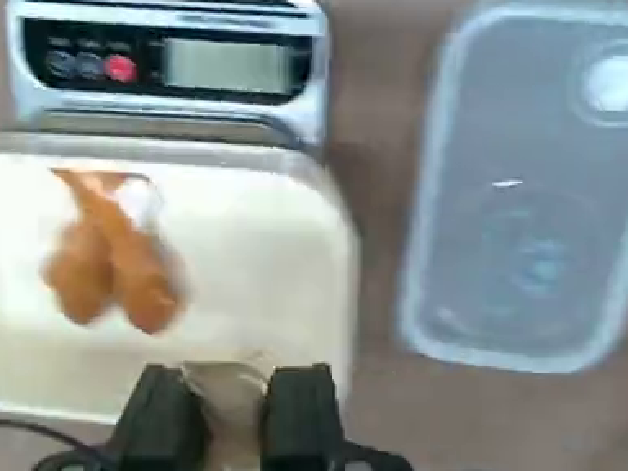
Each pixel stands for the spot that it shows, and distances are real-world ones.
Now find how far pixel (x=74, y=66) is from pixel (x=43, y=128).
~3.3 centimetres
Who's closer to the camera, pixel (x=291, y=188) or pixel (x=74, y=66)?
pixel (x=291, y=188)
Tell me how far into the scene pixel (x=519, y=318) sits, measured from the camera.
~34.6 centimetres
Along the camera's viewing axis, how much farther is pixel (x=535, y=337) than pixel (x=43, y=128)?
~5.8 centimetres
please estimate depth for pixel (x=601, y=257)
~32.9 centimetres
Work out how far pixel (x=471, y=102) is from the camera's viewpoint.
~29.9 centimetres
